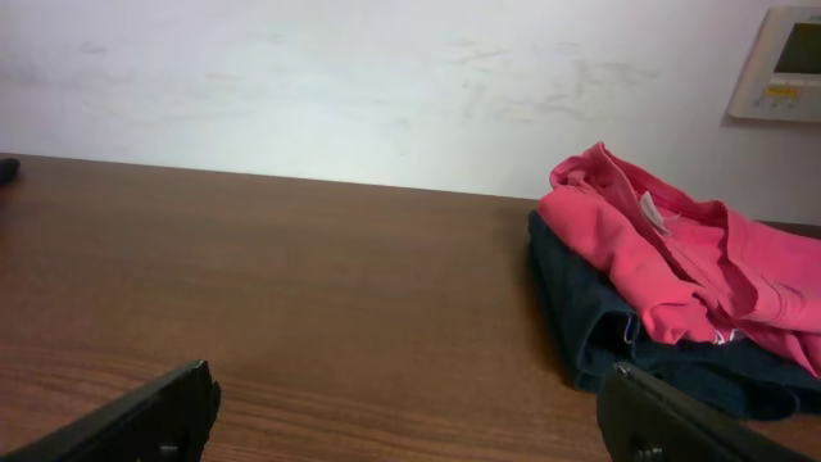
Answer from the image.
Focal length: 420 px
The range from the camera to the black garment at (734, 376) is 29.6 centimeters.
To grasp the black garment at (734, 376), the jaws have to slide right.
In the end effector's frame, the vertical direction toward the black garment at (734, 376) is down.
